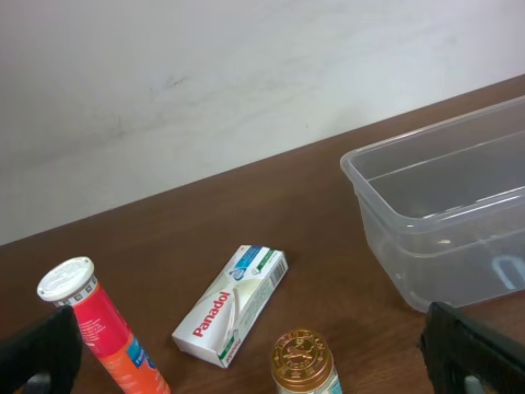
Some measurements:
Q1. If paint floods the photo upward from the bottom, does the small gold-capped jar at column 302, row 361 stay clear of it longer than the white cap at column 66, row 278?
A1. no

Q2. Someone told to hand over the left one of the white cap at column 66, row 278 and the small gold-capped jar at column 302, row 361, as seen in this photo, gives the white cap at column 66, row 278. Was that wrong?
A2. no

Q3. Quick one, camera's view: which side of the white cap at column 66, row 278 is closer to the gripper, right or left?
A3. right

